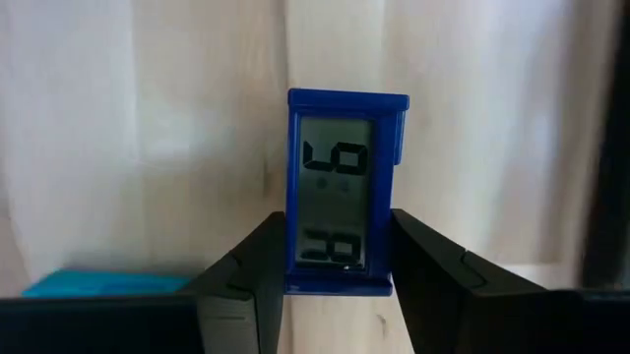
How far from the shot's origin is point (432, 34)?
0.126 meters

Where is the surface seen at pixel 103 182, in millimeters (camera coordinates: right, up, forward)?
(-79, -2, 119)

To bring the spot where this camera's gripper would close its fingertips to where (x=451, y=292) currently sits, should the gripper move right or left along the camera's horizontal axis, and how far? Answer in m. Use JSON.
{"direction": "right", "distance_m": 0.017}

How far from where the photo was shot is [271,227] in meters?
0.090

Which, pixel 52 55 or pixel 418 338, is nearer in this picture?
pixel 418 338

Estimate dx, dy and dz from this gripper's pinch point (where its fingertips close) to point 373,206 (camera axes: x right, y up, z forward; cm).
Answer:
(0.7, 1.0, -1.2)

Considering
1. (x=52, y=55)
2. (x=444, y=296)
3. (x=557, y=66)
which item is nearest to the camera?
(x=444, y=296)

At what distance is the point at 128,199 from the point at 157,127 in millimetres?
30

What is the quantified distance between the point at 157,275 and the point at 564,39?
0.193m

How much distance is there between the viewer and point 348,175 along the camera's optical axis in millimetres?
97

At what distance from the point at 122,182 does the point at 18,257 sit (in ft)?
0.159

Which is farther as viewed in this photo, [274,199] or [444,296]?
[274,199]

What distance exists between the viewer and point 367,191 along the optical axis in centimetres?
9.8

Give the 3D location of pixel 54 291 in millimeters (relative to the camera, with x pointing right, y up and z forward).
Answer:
(-89, -40, 109)

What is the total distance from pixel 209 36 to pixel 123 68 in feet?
0.107

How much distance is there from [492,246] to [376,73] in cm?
9.3

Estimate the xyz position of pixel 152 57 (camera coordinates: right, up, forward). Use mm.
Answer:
(-59, 43, 114)

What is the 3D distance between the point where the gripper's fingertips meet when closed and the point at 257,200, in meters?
0.039

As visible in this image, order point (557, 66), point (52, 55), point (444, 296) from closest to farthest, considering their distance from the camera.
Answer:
point (444, 296) < point (52, 55) < point (557, 66)

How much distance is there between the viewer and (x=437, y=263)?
0.228 feet

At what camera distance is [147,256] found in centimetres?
12.6

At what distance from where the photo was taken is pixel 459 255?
73mm

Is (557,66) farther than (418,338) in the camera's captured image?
Yes

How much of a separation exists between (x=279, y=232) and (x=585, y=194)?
0.145 m

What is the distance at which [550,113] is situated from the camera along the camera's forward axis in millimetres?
137

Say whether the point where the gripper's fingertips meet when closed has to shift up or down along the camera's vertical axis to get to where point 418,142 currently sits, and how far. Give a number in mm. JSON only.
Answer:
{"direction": "up", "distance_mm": 33}

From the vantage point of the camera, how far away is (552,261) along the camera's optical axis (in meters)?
0.148
